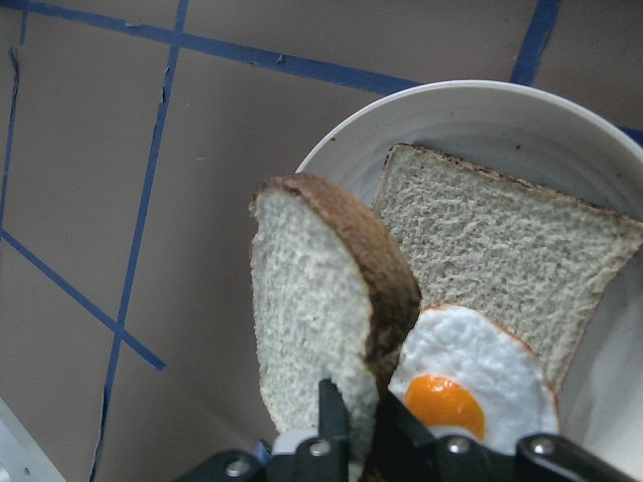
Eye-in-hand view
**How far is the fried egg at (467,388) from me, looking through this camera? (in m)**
about 0.197 m

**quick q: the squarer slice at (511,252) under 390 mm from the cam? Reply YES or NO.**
YES

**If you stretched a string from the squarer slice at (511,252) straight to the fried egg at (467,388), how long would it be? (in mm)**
about 60 mm

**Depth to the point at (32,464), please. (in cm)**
about 47.5 cm

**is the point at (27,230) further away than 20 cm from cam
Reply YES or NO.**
YES

